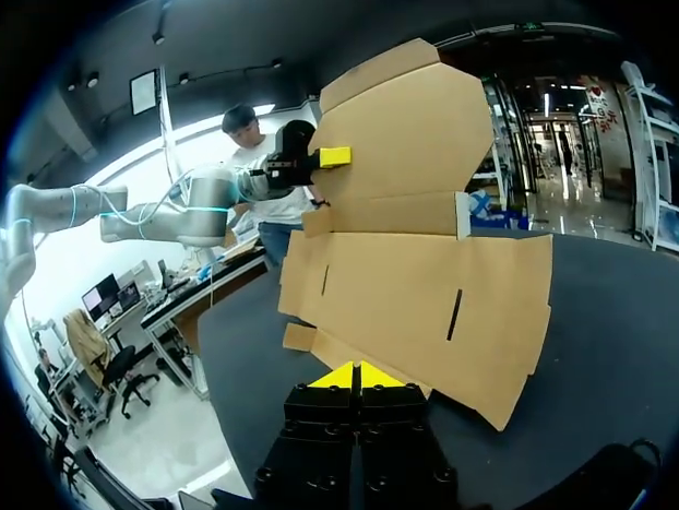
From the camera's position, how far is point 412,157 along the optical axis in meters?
0.206

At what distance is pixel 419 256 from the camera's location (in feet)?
0.698

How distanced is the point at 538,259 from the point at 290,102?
155.82 inches

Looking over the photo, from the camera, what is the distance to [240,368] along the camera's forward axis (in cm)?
31.5

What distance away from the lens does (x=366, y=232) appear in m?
0.279

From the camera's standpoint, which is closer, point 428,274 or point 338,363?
point 428,274

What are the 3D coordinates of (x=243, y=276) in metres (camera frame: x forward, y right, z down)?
(1.420, -0.631, 0.134)

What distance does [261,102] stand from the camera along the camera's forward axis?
9.099ft

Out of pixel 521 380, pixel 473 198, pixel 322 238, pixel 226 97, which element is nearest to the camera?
pixel 521 380

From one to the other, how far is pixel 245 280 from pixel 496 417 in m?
1.510

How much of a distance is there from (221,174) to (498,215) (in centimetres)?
249.4

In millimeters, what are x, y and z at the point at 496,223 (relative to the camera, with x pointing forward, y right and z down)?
(1923, 1570, -357)

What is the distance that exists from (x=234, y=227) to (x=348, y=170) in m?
2.894

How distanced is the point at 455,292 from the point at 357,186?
0.168m

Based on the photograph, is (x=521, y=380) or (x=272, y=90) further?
(x=272, y=90)

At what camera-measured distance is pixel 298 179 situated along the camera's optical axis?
1.157 ft

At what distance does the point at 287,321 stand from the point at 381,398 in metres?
0.367

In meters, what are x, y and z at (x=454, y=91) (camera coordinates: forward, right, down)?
(0.151, 0.100, -0.153)

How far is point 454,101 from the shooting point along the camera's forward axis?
0.154m

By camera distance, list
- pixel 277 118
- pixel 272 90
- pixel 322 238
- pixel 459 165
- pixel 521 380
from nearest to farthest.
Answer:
pixel 521 380 → pixel 459 165 → pixel 322 238 → pixel 272 90 → pixel 277 118

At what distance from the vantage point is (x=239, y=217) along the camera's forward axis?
9.333ft

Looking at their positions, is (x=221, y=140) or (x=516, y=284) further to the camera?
(x=221, y=140)

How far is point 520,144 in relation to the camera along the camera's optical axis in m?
1.677
